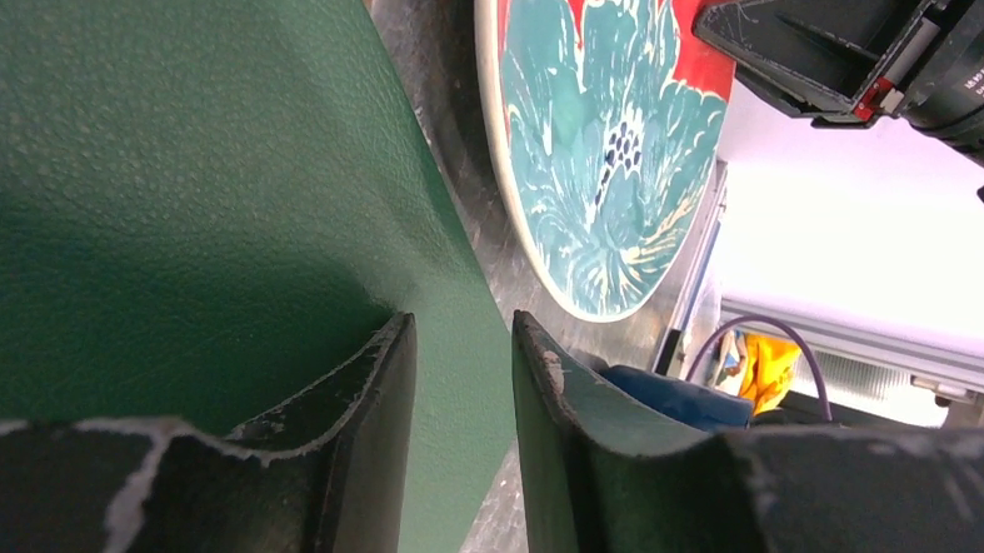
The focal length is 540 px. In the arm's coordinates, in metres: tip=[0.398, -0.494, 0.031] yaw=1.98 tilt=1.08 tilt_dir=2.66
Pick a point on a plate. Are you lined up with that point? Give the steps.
Plate: at (605, 84)
Spot straight below the gripper: (416, 309)
Gap right in the picture ≈ 0.100 m
Gap up in the picture ≈ 0.064 m
Picture right, in the arm's axes = (cos(yaw), sin(yaw)) = (cos(1.98), sin(1.98)) = (-0.398, 0.917)
Picture up, in the arm's axes = (-sin(yaw), cos(yaw)) = (-0.917, -0.398)
Move = gap right × picture right + gap up × picture up = 0.100 × (-0.398, 0.917) + 0.064 × (-0.917, -0.398) = (-0.098, 0.066) m
Goal = tip + move = (0.398, -0.494) + (-0.098, 0.066) = (0.300, -0.428) m
Length of the move = √((-0.098)² + 0.066²) = 0.118 m
Lined up (within 0.02 m)? 0.118 ≥ 0.02, so no
